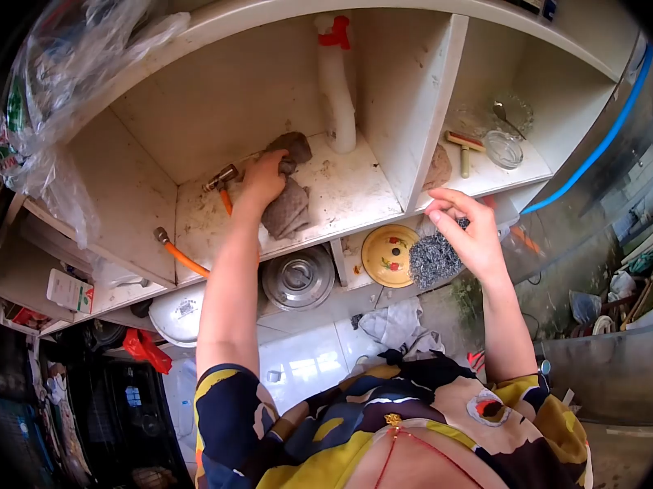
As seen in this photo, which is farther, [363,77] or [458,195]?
[363,77]

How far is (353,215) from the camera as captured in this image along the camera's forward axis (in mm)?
445

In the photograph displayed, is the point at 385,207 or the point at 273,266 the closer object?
the point at 385,207

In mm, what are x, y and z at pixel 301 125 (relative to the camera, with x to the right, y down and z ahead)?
(-57, -265, 515)

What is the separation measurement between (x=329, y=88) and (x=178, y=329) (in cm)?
62.3

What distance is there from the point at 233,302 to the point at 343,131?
1.176 ft

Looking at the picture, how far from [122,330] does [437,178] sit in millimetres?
1041

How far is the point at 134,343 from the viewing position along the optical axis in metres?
0.580

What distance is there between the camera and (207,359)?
0.254m

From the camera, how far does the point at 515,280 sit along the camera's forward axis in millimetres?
1208

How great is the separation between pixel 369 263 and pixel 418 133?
53.7 cm

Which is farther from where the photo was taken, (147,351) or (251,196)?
(147,351)

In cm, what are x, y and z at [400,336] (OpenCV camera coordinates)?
(37.1, 46.1, 116.6)

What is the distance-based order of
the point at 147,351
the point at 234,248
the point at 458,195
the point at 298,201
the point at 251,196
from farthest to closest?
the point at 147,351
the point at 298,201
the point at 251,196
the point at 234,248
the point at 458,195

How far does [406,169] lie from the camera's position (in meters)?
0.363

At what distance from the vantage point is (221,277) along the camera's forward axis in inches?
12.29

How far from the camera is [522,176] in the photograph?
1.439 ft

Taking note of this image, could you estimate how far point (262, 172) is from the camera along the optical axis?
0.398 m

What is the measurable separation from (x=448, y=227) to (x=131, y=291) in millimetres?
625

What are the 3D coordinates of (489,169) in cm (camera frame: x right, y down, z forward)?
(35.8, -17.2, 45.5)

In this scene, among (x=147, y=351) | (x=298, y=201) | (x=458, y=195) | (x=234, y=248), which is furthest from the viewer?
(x=147, y=351)

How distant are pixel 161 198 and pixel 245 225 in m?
0.267

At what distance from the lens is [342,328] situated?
136.4cm
